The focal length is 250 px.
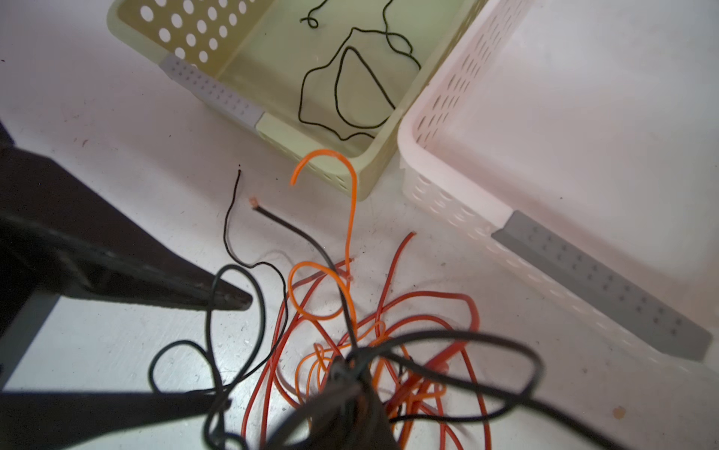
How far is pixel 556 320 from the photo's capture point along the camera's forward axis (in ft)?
0.565

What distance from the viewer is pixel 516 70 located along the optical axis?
21.5cm

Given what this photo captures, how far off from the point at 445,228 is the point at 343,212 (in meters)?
0.081

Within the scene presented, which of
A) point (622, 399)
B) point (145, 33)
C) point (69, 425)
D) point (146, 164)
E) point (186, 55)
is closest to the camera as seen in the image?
point (69, 425)

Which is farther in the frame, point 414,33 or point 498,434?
point 414,33

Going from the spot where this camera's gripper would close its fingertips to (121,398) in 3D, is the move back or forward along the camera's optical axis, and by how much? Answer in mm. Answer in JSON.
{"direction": "back", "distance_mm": 27}

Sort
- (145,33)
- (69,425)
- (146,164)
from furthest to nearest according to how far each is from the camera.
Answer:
1. (146,164)
2. (145,33)
3. (69,425)

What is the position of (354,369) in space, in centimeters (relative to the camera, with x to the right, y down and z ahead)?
(0.3, 4.5, 8.3)

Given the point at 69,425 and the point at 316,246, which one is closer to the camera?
the point at 69,425

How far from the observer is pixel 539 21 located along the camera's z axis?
222mm

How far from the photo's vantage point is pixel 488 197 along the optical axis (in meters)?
0.113

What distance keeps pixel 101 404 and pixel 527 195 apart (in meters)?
0.246

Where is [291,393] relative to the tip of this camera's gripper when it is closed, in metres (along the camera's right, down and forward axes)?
(-0.038, 0.064, 0.088)

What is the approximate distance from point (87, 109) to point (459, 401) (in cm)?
42.6

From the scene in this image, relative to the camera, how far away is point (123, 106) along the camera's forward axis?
0.261 metres

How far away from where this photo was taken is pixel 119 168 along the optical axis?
244 millimetres

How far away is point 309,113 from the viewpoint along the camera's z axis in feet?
0.750

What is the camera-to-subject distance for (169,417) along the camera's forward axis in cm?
7.3

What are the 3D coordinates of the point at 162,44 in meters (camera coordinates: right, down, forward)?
(-0.146, -0.134, 0.202)

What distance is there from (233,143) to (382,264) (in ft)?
0.560

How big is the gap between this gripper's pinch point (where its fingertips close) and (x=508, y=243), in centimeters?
8.9

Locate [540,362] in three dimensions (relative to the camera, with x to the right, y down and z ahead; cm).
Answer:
(13.0, 8.6, 16.7)

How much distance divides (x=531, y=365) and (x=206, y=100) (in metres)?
0.261

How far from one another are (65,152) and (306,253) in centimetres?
27.4

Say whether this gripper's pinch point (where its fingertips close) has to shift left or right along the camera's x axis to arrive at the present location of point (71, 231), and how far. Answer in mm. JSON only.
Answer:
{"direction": "left", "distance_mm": 76}

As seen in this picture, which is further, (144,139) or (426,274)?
(144,139)

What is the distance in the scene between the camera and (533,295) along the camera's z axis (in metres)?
0.177
